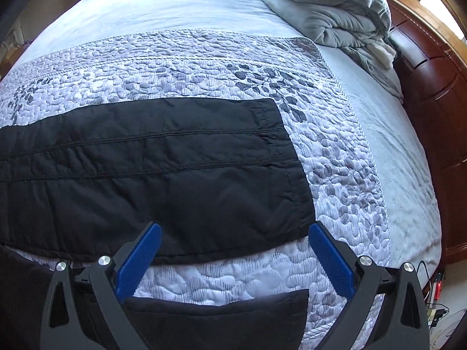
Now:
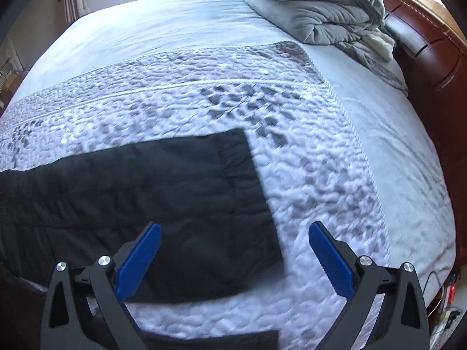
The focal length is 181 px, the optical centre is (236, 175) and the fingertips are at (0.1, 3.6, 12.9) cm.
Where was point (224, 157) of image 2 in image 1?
[257, 119]
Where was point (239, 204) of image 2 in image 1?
[274, 159]
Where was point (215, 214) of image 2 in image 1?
[251, 166]
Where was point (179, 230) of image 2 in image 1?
[217, 177]
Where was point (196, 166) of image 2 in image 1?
[232, 122]
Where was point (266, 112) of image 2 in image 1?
[287, 93]
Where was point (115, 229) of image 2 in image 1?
[140, 178]
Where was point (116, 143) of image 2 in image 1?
[143, 98]
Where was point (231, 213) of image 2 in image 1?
[267, 166]
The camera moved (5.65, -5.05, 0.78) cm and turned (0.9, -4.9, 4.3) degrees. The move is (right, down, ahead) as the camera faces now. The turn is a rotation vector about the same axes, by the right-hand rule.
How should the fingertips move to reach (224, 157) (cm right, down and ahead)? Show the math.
Same point in image 1: (257, 119)
Lens distortion: small
Corrected for the turn = (257, 119) rotated by (-0.9, 4.9, -4.3) degrees = (269, 119)
Parallax in x = 269 - 224 = 45 px
Pixels from centre = 269 - 236 = 33 px
Depth = (focal length · move right - pixels from centre · move ahead) / parallax = (181 · 5.65 - 33 · 0.78) / 45 = (1022.65 - 25.74) / 45 = 996.91 / 45 = 22.2 cm
Right of the camera = (x - centre x) · depth / focal length = (224 - 236) · 22.2 / 181 = -1.5 cm
Down from the camera = (y - centre y) · depth / focal length = (157 - 175) · 22.2 / 181 = -2.2 cm
From the fingertips = (right, down, depth) - fingertips = (-1.5, -2.2, 22.2) - (0.1, 3.6, 12.9) = (-1.6, -5.8, 9.3) cm
Between the fingers? no
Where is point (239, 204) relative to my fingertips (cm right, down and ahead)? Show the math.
Same point in image 1: (274, 159)
Lens distortion: small
Corrected for the turn = (274, 159) rotated by (-0.9, 4.9, -4.3) degrees = (289, 158)
Parallax in x = 289 - 239 = 50 px
Pixels from centre = 289 - 236 = 53 px
Depth = (focal length · move right - pixels from centre · move ahead) / parallax = (181 · 5.65 - 53 · 0.78) / 50 = (1022.65 - 41.34) / 50 = 981.31 / 50 = 19.6 cm
Right of the camera = (x - centre x) · depth / focal length = (239 - 236) · 19.6 / 181 = 0.3 cm
Down from the camera = (y - centre y) · depth / focal length = (204 - 175) · 19.6 / 181 = 3.1 cm
From the fingertips = (right, down, depth) - fingertips = (0.3, 3.1, 19.6) - (0.1, 3.6, 12.9) = (0.2, -0.5, 6.7) cm
Between the fingers? no
